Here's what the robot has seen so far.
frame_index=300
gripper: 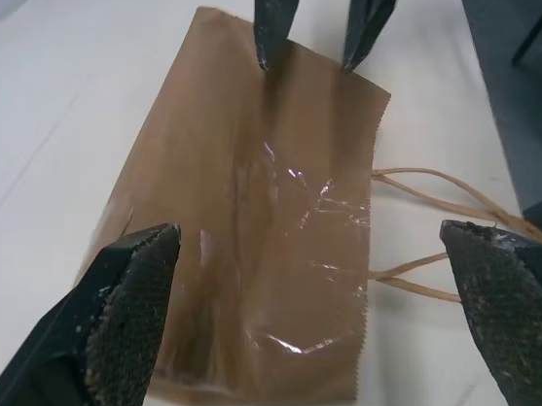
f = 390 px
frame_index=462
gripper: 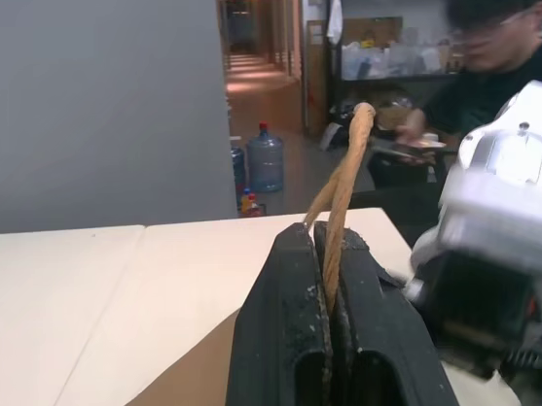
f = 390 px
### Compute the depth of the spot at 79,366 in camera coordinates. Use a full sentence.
The distance between the lens and the spot at 79,366 is 15 inches.

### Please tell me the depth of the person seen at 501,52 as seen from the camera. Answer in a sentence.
The camera's distance to the person seen at 501,52 comes out to 36 inches.

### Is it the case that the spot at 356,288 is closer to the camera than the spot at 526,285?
Yes.

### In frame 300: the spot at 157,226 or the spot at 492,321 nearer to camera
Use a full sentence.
In the comparison between the spot at 157,226 and the spot at 492,321, the closer to the camera is the spot at 492,321.

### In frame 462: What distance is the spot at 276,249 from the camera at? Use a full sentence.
The distance from the camera to the spot at 276,249 is 3 inches.

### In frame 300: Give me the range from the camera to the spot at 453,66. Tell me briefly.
The spot at 453,66 is at a depth of 12 inches.

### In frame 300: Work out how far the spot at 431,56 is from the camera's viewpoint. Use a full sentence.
Measured from the camera, the spot at 431,56 is 12 inches away.

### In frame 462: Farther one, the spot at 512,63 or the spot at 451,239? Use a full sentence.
Between the spot at 512,63 and the spot at 451,239, the object deeper in the scene is the spot at 512,63.

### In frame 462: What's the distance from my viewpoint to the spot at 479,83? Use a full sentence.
Looking through the camera, the spot at 479,83 is about 37 inches away.

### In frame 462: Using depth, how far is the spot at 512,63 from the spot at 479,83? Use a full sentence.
The spot at 479,83 lies at a distance from the spot at 512,63 of about 3 inches.

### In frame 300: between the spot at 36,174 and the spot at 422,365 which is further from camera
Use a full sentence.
Between the spot at 36,174 and the spot at 422,365, the more distant from the lens is the spot at 36,174.

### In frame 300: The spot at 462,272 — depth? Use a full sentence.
The camera sees the spot at 462,272 at a depth of 4 inches.

